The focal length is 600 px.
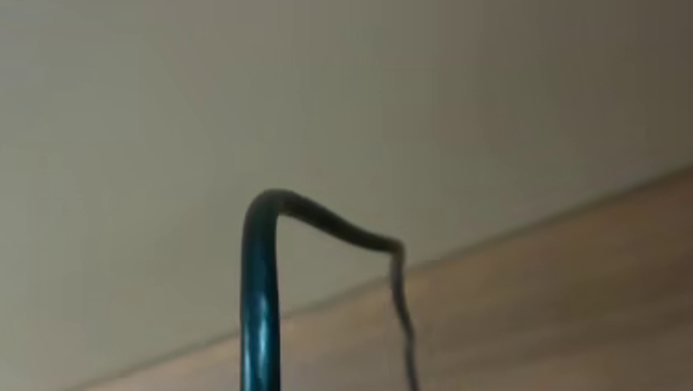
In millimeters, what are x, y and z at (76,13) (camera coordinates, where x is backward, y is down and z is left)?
(-373, -118, 175)

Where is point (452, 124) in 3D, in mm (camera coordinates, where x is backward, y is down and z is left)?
(-508, -57, -83)

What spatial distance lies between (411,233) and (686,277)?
0.749ft

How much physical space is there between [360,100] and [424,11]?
8.0cm

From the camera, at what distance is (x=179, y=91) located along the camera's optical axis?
1.417 ft

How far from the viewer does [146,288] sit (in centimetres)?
58.7

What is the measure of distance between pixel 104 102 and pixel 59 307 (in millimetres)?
273

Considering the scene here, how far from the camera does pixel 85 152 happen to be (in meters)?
0.452

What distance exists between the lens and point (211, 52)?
16.31 inches

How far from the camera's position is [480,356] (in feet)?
1.810

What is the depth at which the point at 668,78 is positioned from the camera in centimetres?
51.8

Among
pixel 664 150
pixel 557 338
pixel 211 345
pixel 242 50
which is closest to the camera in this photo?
pixel 242 50

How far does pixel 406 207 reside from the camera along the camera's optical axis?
57.1 centimetres

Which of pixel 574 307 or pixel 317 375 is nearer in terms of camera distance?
pixel 574 307

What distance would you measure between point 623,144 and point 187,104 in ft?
1.245

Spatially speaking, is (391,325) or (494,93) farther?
(391,325)

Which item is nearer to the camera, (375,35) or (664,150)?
(375,35)

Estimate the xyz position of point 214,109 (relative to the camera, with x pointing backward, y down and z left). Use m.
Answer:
(-0.449, -0.065, 0.101)

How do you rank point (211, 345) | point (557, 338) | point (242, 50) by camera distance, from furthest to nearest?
point (211, 345) > point (557, 338) > point (242, 50)

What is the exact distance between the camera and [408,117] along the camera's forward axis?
49.4 centimetres

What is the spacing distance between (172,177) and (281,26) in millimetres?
161

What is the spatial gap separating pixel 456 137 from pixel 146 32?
263mm

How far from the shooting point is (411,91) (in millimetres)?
476
